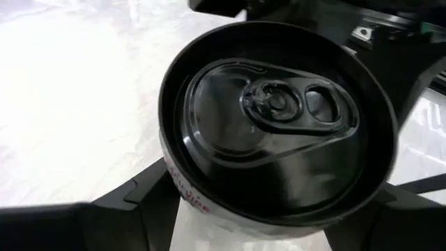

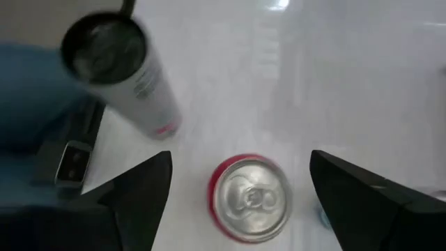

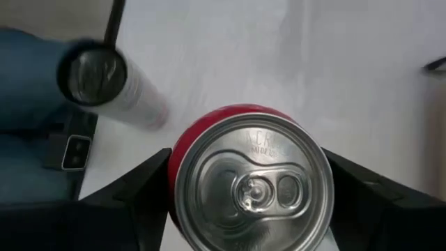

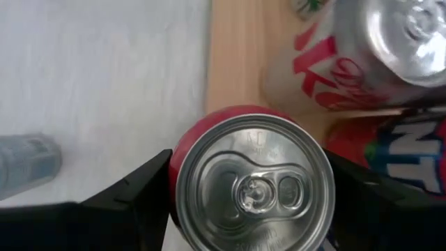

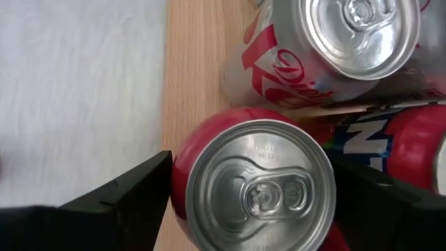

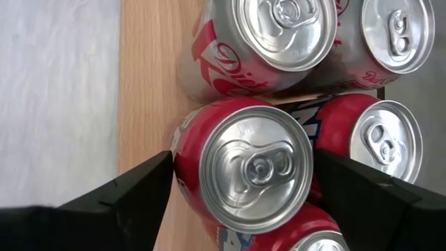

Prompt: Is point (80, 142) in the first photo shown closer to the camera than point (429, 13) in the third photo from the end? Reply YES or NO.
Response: NO

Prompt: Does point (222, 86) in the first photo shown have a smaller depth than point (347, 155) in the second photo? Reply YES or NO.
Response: YES

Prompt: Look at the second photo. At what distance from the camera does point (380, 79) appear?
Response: 32.9cm

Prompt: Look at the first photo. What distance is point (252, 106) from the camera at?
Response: 7.0cm

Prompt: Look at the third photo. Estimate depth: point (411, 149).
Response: 34.1cm

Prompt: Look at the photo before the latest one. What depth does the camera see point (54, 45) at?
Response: 22.2cm

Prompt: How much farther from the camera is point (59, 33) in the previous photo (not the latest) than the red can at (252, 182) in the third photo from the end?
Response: 14.3cm

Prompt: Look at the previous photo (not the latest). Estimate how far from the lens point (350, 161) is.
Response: 8.8cm

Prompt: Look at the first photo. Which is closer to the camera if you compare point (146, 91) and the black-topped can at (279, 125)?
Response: The black-topped can at (279, 125)

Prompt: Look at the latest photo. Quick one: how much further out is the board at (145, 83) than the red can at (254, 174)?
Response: 11.3cm

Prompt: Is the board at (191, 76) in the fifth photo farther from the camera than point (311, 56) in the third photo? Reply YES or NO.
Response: NO

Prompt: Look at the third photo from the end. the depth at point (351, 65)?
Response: 10.9cm

